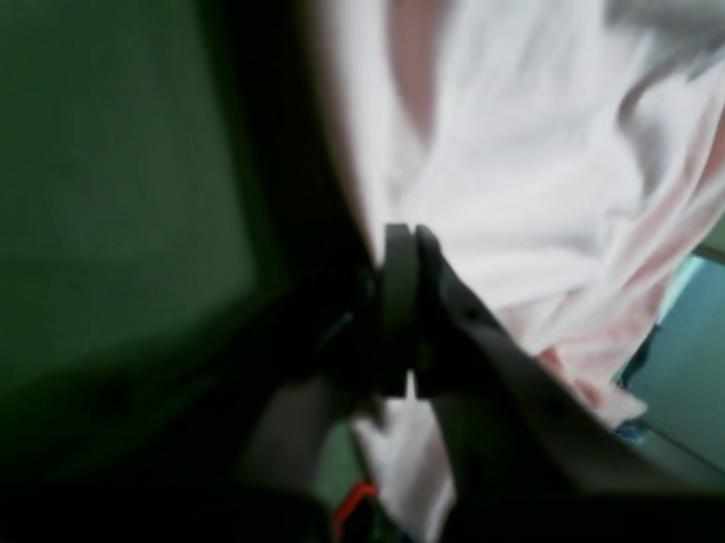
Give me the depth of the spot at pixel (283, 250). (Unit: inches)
3.9 inches, roughly.
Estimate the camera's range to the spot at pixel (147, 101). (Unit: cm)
Roughly 6.5 centimeters from the viewpoint.
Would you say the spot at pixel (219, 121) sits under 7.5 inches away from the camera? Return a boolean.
true
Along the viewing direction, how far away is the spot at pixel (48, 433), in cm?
Its depth is about 7.9 centimeters.
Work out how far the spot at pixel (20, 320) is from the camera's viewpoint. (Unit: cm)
About 6.8 centimeters.
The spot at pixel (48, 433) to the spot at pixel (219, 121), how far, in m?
0.066 meters or so.
